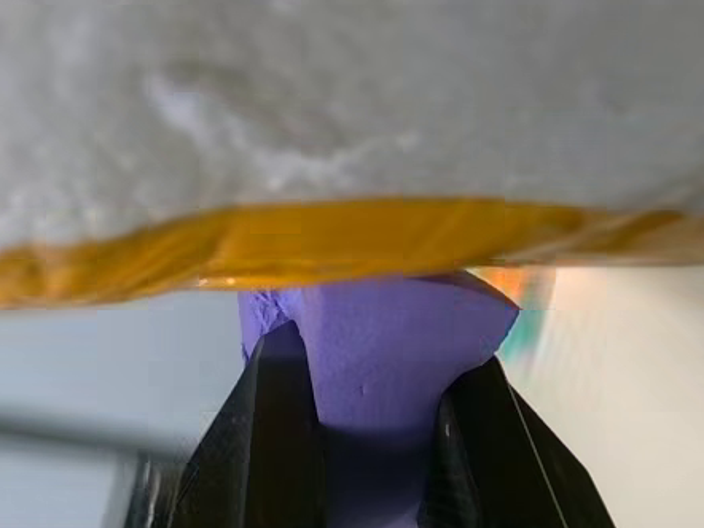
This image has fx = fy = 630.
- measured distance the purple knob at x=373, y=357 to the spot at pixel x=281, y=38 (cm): 3.4
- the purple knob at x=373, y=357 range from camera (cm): 6.7
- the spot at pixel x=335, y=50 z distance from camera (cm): 6.2
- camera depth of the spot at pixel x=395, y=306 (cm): 6.6
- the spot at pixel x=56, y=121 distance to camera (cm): 6.6
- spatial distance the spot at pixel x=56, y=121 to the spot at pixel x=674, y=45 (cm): 6.4
